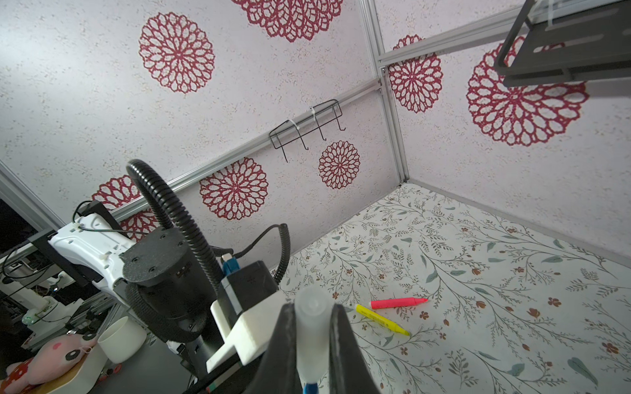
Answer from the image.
Who's closer to the camera, the pinched cap at <311, 334> or the spot at pixel <502, 381>? Answer: That would be the pinched cap at <311, 334>.
Distance of the spot at pixel <412, 239> from the lens, in mm? Answer: Around 623 mm.
The spot at pixel <410, 367> is less than 200 mm from camera, true? Answer: No.
